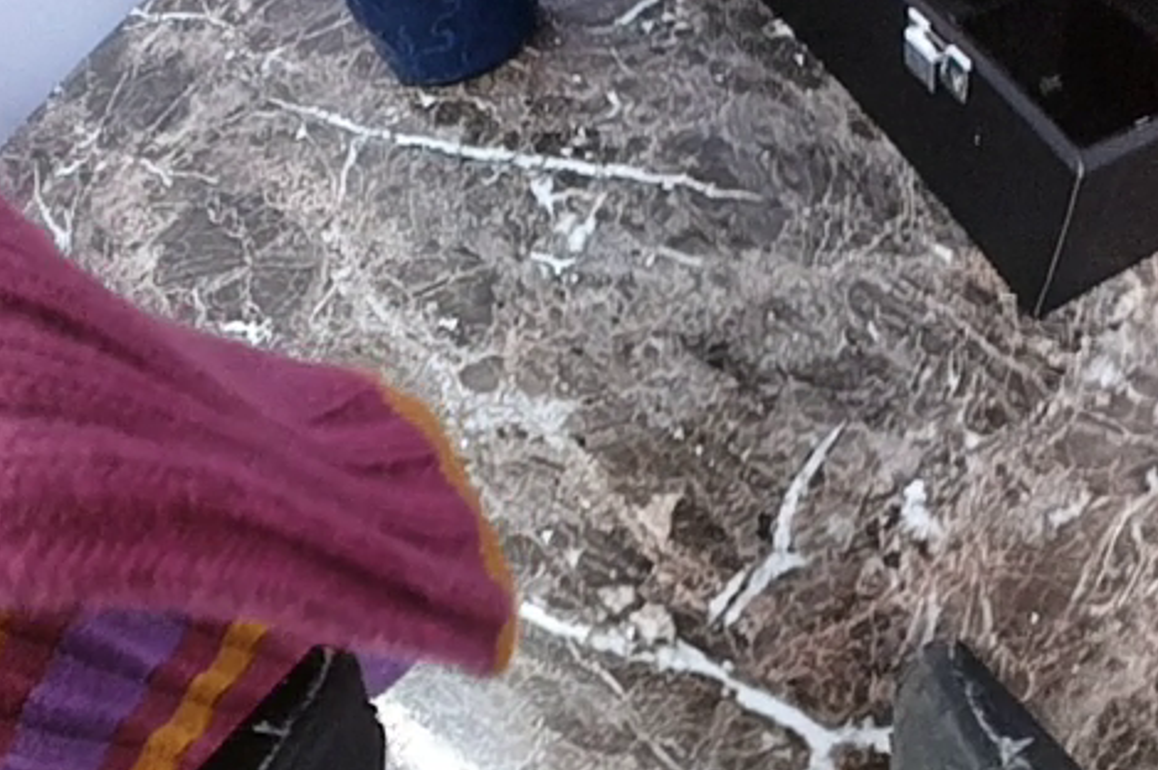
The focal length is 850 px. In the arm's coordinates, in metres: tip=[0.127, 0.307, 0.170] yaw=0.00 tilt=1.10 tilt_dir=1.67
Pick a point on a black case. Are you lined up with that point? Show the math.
Black case: at (1109, 11)
Going straight down, the gripper lands at: (757, 762)
Gap right in the image ≈ 0.147 m
Gap up in the image ≈ 0.224 m
Image right, in the arm's axes = (cos(yaw), sin(yaw)) = (cos(0.00), sin(0.00)) = (1.000, 0.000)
Image up, in the arm's axes = (-sin(yaw), cos(yaw)) = (0.000, 1.000)
Move = gap right * image right + gap up * image up = 0.147 * (1.000, 0.000) + 0.224 * (0.000, 1.000) = (0.147, 0.224) m
Target = tip + move = (0.127, 0.307) + (0.147, 0.224) = (0.274, 0.531) m
Distance to move = sqrt(0.147^2 + 0.224^2) = 0.268 m
Lined up (within 0.02 m)? 0.268 >= 0.02, so no
